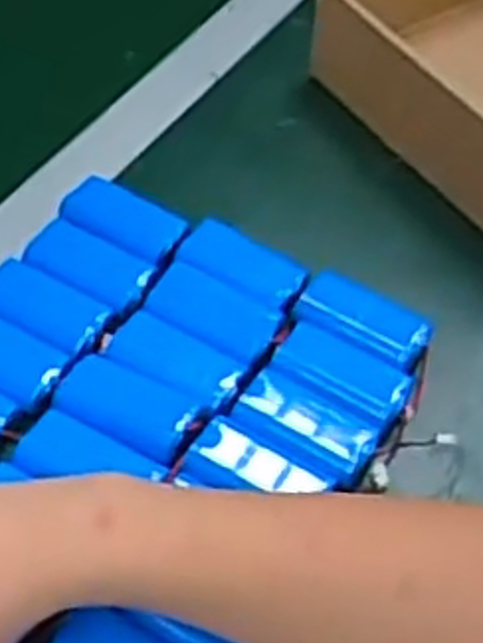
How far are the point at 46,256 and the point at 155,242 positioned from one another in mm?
57

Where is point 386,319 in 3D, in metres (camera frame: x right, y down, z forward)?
(0.075, -0.001, 0.612)

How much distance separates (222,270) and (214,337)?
45 mm

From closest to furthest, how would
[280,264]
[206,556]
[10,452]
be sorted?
[206,556]
[10,452]
[280,264]

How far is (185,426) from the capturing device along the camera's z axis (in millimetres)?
551

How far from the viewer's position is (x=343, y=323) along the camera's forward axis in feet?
1.990

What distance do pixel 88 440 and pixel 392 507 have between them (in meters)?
0.148

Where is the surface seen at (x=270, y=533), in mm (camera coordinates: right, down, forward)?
(11, 84, 469)

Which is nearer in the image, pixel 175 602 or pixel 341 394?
pixel 175 602

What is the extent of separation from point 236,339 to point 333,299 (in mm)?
57

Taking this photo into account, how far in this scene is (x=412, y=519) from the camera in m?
0.485

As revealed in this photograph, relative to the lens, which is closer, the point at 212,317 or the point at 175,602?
the point at 175,602

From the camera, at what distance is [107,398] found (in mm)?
568

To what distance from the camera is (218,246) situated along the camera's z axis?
0.635 metres

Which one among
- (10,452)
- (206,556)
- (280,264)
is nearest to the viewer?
(206,556)

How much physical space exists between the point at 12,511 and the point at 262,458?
135mm

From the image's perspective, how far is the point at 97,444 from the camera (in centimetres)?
54.8

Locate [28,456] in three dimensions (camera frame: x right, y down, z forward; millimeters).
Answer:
(-97, 61, 545)

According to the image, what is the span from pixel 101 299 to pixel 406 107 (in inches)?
7.98

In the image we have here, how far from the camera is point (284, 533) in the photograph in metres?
0.470

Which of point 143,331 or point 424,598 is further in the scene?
point 143,331

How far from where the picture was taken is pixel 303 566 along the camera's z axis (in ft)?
1.537

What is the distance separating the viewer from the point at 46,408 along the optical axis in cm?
56.6
